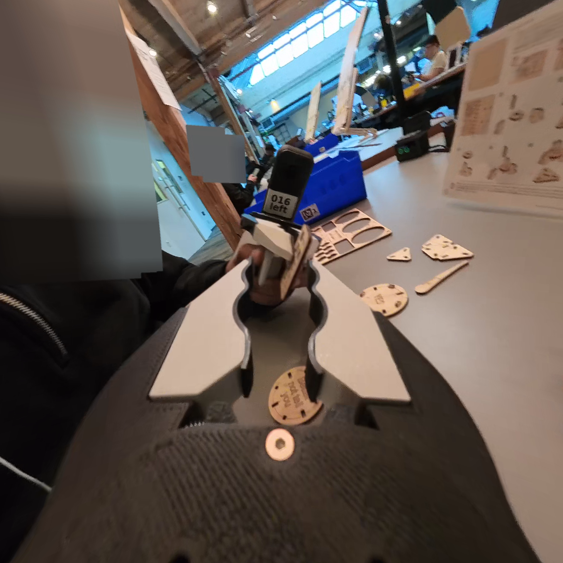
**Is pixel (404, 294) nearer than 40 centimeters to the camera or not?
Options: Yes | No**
Yes

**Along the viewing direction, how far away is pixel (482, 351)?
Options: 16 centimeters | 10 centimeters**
16 centimeters

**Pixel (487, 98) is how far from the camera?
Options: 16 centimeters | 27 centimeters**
27 centimeters

